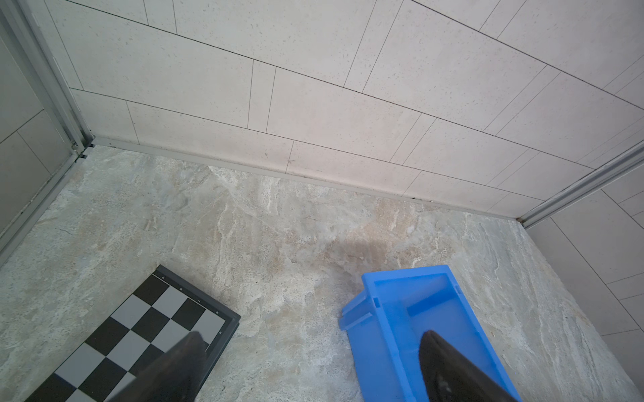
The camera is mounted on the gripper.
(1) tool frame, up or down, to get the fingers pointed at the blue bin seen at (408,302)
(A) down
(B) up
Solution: (A)
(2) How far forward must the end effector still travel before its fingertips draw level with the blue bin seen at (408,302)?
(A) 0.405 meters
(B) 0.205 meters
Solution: (B)
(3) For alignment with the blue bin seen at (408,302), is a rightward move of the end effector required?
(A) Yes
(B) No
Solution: (A)
